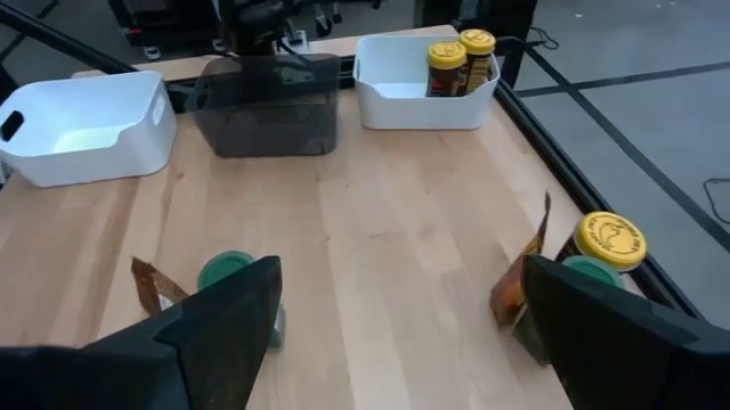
<question>Does the robot need to move its hand up or down, as its camera sees things, to point at the white tray near column 382, row 101?</question>
<answer>up</answer>
<question>how far is the white tray near column 382, row 101 in front of gripper along the direction its pointing
Report lengths in metres.</question>
<answer>0.433</answer>
